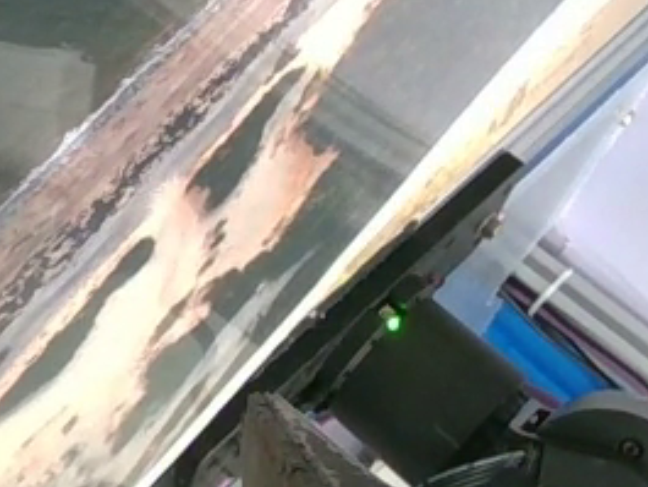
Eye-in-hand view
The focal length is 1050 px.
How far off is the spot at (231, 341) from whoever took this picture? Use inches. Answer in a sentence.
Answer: The spot at (231, 341) is at a depth of 11.6 inches.
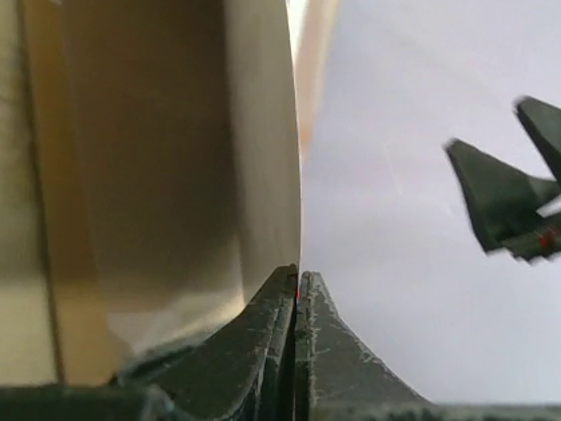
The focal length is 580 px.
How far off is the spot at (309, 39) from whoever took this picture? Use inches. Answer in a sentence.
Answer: The spot at (309, 39) is at a depth of 22.4 inches.
